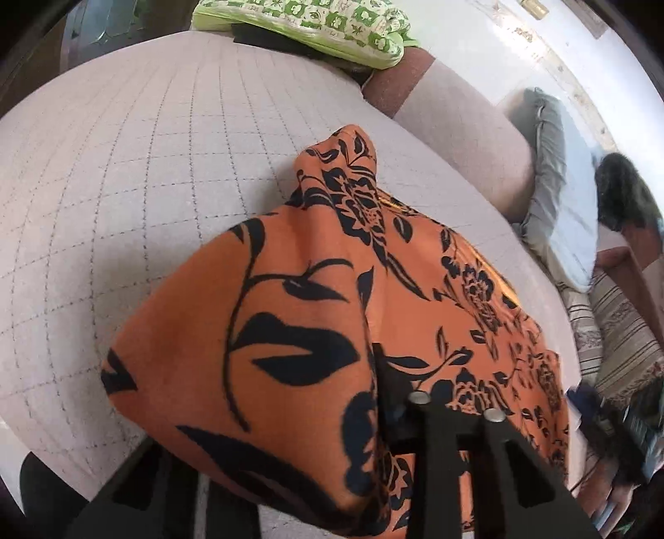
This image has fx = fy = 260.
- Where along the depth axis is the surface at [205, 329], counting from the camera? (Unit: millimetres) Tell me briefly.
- Along the camera's viewing axis, the surface at [205, 329] is 74 mm out.
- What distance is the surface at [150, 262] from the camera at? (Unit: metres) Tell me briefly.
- From where the picture was taken, the surface at [150, 262] is about 0.11 m away.
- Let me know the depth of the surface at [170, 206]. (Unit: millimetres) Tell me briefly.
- The camera is separated from the surface at [170, 206] by 125 mm.
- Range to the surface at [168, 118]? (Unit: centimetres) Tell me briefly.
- The range from the camera to the surface at [168, 118] is 15 cm.
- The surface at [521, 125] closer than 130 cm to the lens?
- yes
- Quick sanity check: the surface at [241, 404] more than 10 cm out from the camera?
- no
